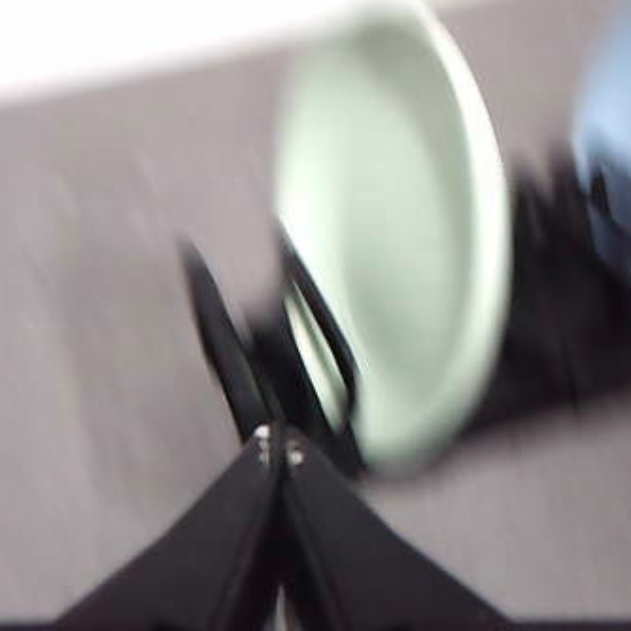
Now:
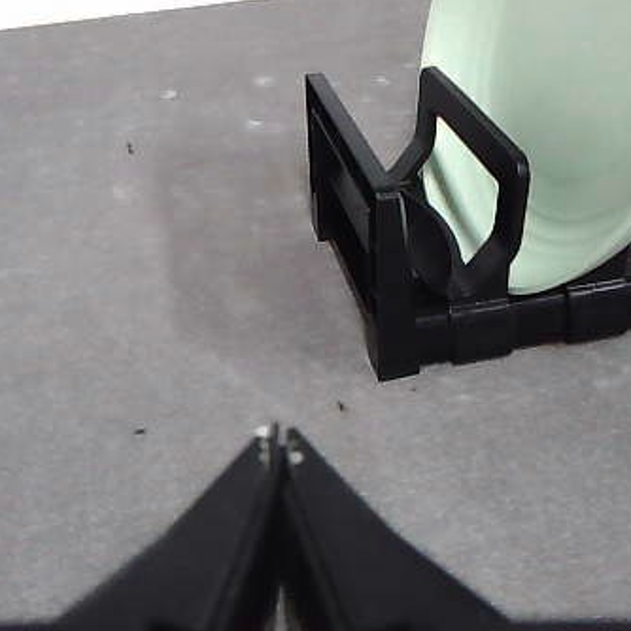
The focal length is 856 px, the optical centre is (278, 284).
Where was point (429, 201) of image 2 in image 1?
[286, 341]
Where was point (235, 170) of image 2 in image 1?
[126, 296]
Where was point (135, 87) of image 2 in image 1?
[30, 195]
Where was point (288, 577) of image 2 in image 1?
on the gripper
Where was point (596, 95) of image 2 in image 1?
[399, 287]
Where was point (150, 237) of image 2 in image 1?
[55, 379]
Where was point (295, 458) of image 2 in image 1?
on the gripper
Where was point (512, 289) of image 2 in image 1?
[346, 443]
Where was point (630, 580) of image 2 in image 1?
out of view
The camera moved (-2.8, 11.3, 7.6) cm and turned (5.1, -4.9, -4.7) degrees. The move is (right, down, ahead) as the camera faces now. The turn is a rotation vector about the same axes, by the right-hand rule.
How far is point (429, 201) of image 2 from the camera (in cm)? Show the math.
Match in image 1: (286, 341)
Lens distortion: small
Without the rotation = (286, 341) rotated by (-5.1, 4.9, 4.7) degrees = (352, 422)
Parallax in y = 422 - 201 = 221 px
Pixels from centre = 422 - 284 = 138 px
Depth = (focal length * move down - pixels from centre * move ahead) / parallax = (856 * 11.3 - 138 * 7.6) / 221 = (9672.8 - 1048.8) / 221 = 8624 / 221 = 39.0 cm
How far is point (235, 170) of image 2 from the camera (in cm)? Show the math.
Match in image 1: (126, 296)
Lens distortion: small
Without the rotation = (126, 296) rotated by (-5.1, 4.9, 4.7) degrees = (196, 362)
Parallax in y = 362 - 170 = 192 px
Pixels from centre = 362 - 284 = 78 px
Depth = (focal length * move down - pixels from centre * move ahead) / parallax = (856 * 11.3 - 78 * 7.6) / 192 = (9672.8 - 592.8) / 192 = 9080 / 192 = 47.3 cm
